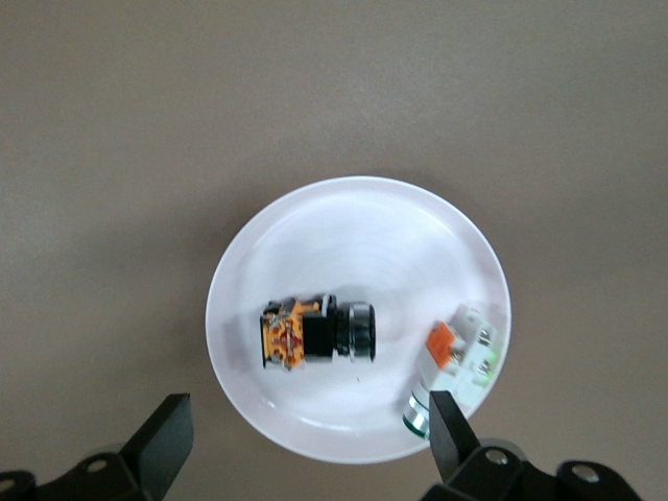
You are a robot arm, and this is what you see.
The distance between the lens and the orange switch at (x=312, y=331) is 23.1 cm.
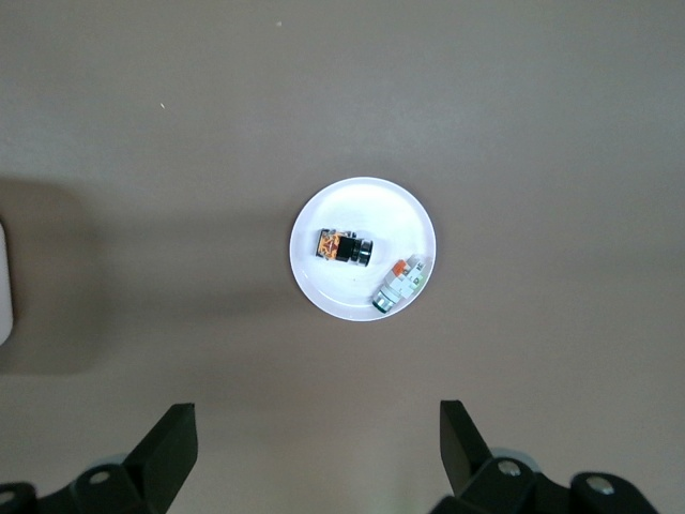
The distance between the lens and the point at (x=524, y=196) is 53.5 cm.
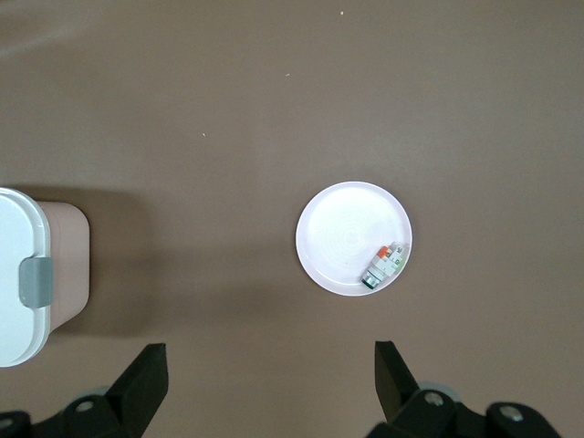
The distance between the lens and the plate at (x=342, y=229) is 57.9 cm.
